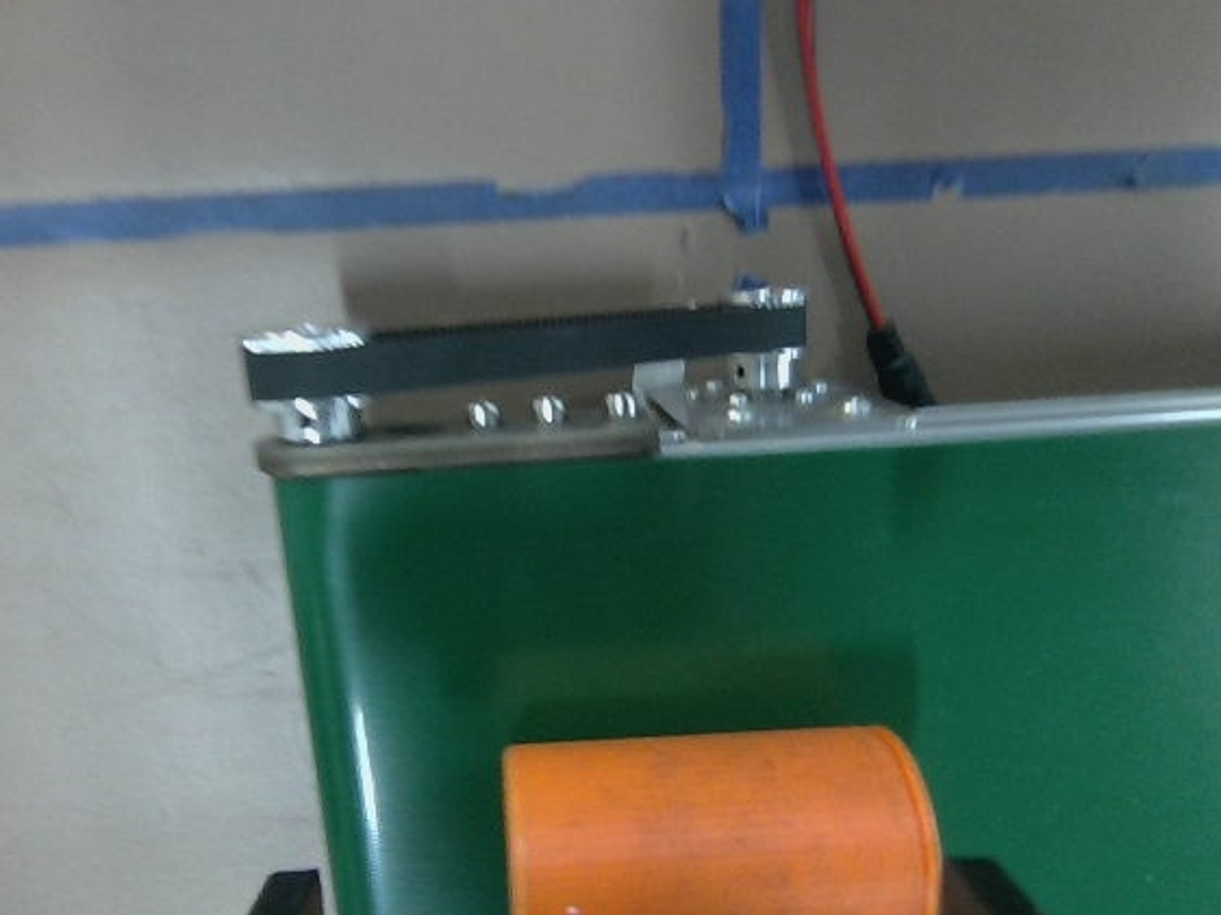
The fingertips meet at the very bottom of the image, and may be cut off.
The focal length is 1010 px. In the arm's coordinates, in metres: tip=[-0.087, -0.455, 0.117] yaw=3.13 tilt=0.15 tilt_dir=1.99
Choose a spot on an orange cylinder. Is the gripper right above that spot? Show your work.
Orange cylinder: pixel (744, 848)
Spot straight below the gripper: (593, 756)
Offset right in the image ≈ 0.027 m
Offset up in the image ≈ -0.014 m
Image right, in the arm's axes = (cos(yaw), sin(yaw)) = (cos(3.13), sin(3.13)) = (-1.000, 0.012)
Image up, in the arm's axes = (-sin(yaw), cos(yaw)) = (-0.012, -1.000)
Move = offset right × image right + offset up × image up = 0.027 × (-1.000, 0.012) + (-0.014) × (-0.012, -1.000) = (-0.027, 0.014) m
New position = tip + move = (-0.087, -0.455) + (-0.027, 0.014) = (-0.114, -0.441) m
Length of the move = √((-0.027)² + 0.014²) = 0.030 m
Lined up (within 0.02 m)? 0.030 ≥ 0.02, so no
